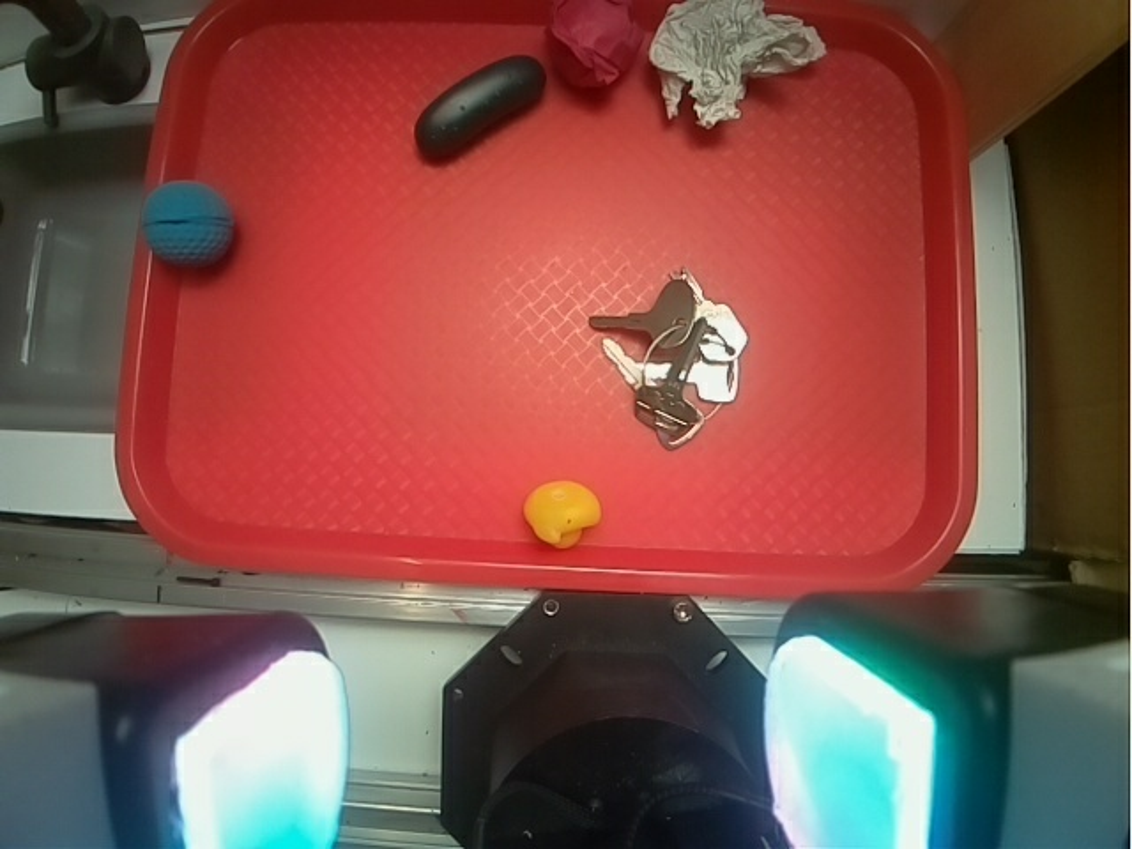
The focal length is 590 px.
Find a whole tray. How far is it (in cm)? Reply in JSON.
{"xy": [529, 356], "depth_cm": 28.7}
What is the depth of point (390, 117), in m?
0.294
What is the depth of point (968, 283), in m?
0.272
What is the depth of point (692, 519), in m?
0.280
